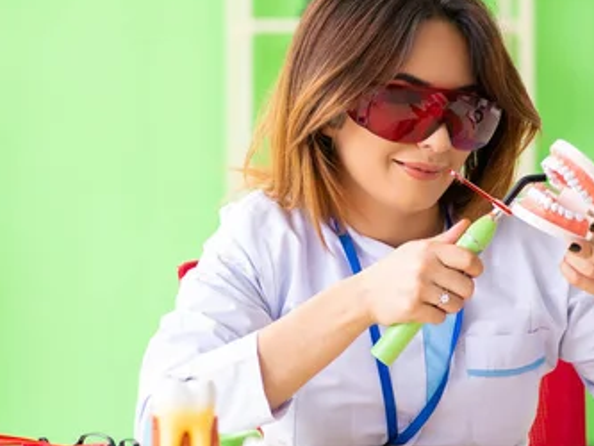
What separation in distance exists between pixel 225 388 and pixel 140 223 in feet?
7.32

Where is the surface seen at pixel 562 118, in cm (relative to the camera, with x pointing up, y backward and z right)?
(29, -407, 74)

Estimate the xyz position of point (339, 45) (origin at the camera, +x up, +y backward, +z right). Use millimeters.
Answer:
(240, -1968, 58)

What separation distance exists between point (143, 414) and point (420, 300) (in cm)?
39

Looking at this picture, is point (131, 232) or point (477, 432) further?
point (131, 232)

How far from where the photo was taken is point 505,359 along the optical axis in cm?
197

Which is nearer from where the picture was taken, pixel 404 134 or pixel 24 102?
pixel 404 134

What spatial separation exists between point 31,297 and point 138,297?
11.4 inches

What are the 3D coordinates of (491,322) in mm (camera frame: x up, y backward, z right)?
(-133, -1971, 260)

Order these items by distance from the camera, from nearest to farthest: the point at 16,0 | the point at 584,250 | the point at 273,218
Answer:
the point at 584,250
the point at 273,218
the point at 16,0

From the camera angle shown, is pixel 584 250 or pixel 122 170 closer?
pixel 584 250

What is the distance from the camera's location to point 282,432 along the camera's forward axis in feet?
6.42

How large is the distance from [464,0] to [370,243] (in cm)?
36

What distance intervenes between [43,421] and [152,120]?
870mm

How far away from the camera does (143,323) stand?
3.96 m

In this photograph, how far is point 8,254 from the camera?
3.90 meters

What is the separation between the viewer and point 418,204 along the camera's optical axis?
1945mm

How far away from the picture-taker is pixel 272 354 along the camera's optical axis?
1.75m

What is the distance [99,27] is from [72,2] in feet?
0.33

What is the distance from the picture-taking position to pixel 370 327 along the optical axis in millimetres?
1872

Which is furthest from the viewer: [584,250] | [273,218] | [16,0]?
[16,0]

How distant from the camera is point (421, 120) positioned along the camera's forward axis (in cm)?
186

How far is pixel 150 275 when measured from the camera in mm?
3964
